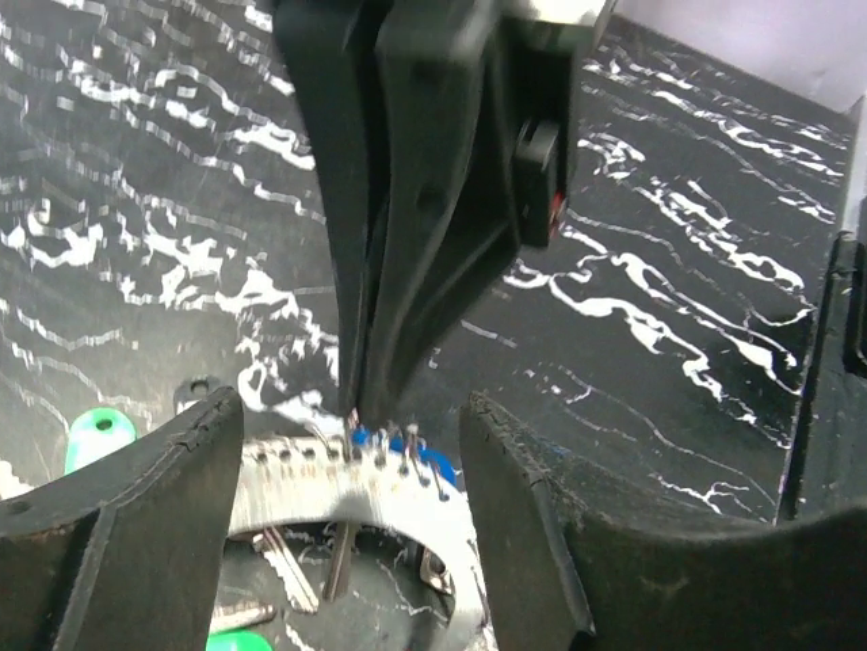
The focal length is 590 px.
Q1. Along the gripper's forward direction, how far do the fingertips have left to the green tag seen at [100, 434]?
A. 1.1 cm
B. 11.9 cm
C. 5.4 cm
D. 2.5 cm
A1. D

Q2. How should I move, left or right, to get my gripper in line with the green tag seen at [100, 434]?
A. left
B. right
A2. A

